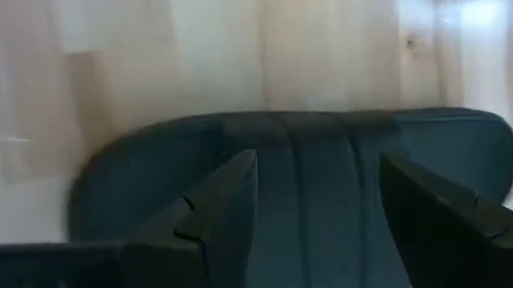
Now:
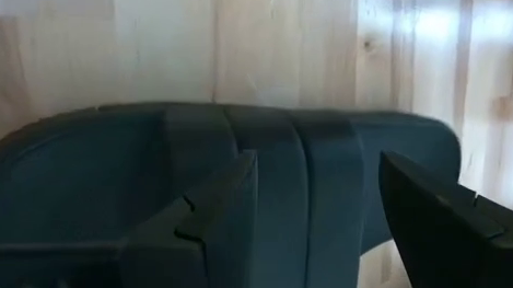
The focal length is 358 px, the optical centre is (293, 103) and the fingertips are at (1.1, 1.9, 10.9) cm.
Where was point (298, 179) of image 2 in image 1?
[349, 176]
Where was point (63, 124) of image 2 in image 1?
[145, 137]
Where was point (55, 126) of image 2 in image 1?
[138, 140]
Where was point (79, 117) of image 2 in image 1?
[156, 131]
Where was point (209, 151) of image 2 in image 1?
[267, 155]
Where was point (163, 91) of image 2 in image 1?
[223, 103]
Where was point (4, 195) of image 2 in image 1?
[102, 200]
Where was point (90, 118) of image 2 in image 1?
[165, 131]
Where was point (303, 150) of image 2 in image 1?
[352, 151]
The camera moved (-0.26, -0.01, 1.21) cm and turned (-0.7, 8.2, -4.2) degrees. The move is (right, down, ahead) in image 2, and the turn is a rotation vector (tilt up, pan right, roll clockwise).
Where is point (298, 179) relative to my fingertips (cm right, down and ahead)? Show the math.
Same point in image 1: (349, 176)
Lens distortion: small
Without the rotation = (349, 176) rotated by (0.7, -8.2, 4.2) degrees = (292, 173)
Shift in x = 292 − 298 = -6 px, too small to triangulate
Estimated depth ≈ 13.0 cm
Right of the camera = (x − centre x) × depth ÷ focal length = (298 − 293) × 13.0 ÷ 358 = 0.2 cm
Down from the camera = (y − centre y) × depth ÷ focal length = (179 − 103) × 13.0 ÷ 358 = 2.8 cm
From the fingertips = (right, down, depth) − fingertips = (0.2, 2.8, 13.0) − (1.1, 1.9, 10.9) = (-0.9, 0.9, 2.1) cm
Would closing now pinch that exact spot? no
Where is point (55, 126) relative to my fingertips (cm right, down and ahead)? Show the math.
Same point in image 1: (138, 140)
Lens distortion: small, but the point shifts too little to triangulate reliably
Estimated depth ≈ 11.4 cm
Right of the camera = (x − centre x) × depth ÷ focal length = (55 − 293) × 11.4 ÷ 358 = -7.6 cm
Down from the camera = (y − centre y) × depth ÷ focal length = (126 − 103) × 11.4 ÷ 358 = 0.7 cm
From the fingertips = (right, down, depth) − fingertips = (-7.6, 0.7, 11.4) − (1.1, 1.9, 10.9) = (-8.7, -1.2, 0.5) cm
Would closing now pinch that exact spot? no
